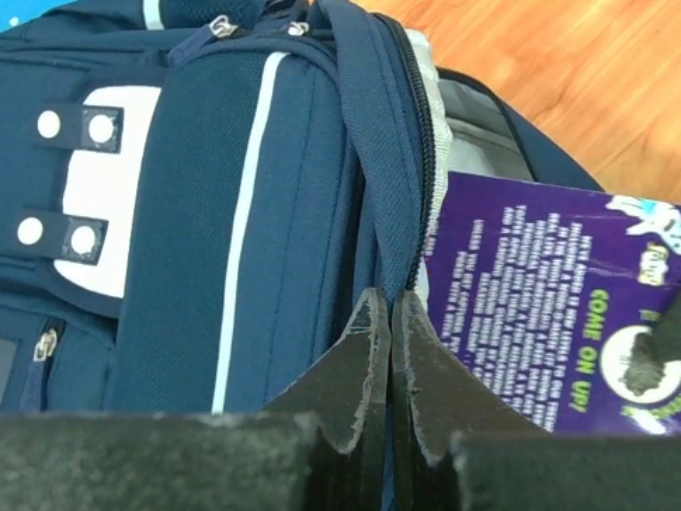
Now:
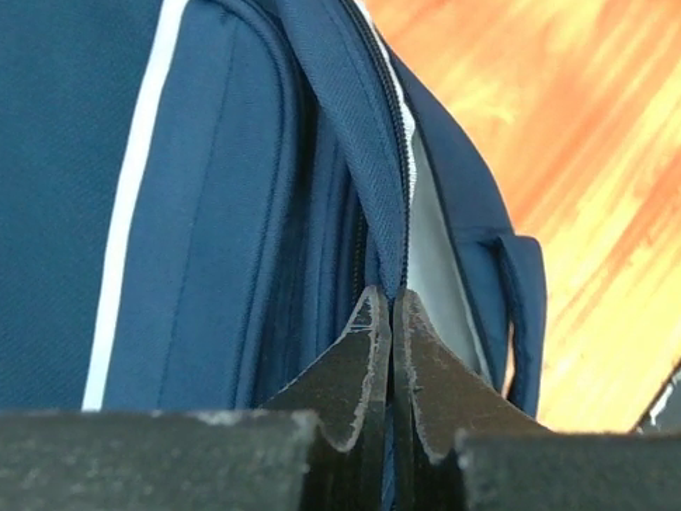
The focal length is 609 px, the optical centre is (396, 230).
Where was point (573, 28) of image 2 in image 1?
[677, 129]
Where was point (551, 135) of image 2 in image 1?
hidden
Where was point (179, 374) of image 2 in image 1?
hidden
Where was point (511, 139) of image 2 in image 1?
hidden
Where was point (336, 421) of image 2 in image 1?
on the gripper
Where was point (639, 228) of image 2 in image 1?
out of view
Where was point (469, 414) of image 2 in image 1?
on the gripper
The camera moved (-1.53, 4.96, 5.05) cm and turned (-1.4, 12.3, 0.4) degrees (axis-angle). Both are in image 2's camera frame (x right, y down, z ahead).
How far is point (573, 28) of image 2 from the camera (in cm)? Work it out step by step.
In image 1: (677, 129)
Lens distortion: small
With the camera's turn undone = (677, 129) rotated by (1.4, -12.3, -0.4) degrees = (531, 120)
Disparity in y = 120 − 28 = 92 px
Pixels from centre = 120 − 230 = -110 px
Depth = (focal length × move down − pixels from centre × move ahead) ÷ disparity = (609 × 4.96 − (-110) × 5.05) ÷ 92 = (3020.64 − (-555.5)) ÷ 92 = 3576.14 ÷ 92 = 38.9 cm
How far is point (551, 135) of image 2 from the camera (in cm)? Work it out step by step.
In image 1: hidden, so can't triangulate
Depth ≈ 37.4 cm
